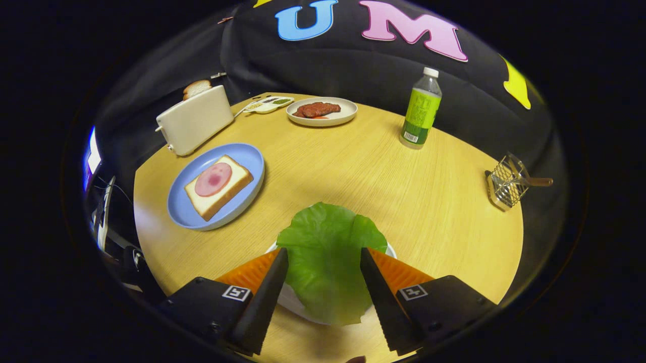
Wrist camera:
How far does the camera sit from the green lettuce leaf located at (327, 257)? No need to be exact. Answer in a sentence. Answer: The depth is 14 centimeters.
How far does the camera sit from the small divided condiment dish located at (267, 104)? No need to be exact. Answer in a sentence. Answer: The depth is 50 centimeters.
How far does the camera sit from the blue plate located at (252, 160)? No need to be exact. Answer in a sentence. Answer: The depth is 29 centimeters.
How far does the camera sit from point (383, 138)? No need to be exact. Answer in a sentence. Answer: The depth is 36 centimeters.
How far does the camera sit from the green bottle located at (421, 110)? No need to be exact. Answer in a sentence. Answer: The depth is 25 centimeters.
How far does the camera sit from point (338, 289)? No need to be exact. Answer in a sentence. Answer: The depth is 12 centimeters.
